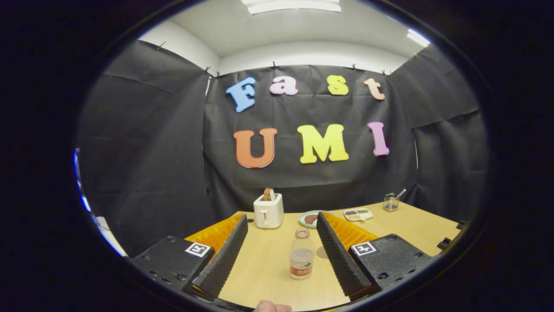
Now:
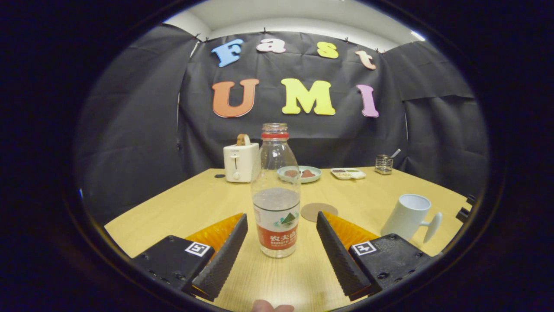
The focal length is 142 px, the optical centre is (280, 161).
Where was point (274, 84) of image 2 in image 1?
[291, 133]
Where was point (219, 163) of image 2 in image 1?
[246, 207]
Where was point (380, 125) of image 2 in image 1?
[391, 160]
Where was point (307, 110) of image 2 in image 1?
[323, 158]
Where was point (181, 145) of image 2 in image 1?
[209, 189]
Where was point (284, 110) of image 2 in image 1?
[302, 160]
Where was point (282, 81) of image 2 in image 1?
[298, 129]
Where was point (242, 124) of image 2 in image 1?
[265, 174]
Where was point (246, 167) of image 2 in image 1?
[273, 218]
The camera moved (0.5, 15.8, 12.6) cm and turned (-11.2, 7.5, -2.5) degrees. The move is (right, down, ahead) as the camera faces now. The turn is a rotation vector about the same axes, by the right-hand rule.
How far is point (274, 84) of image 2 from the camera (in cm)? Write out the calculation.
Match in image 1: (291, 133)
Lens distortion: too large to triangulate
Estimated depth: about 79.1 cm
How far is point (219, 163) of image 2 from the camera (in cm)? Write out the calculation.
Match in image 1: (246, 207)
Lens distortion: too large to triangulate
Estimated depth: about 84.7 cm
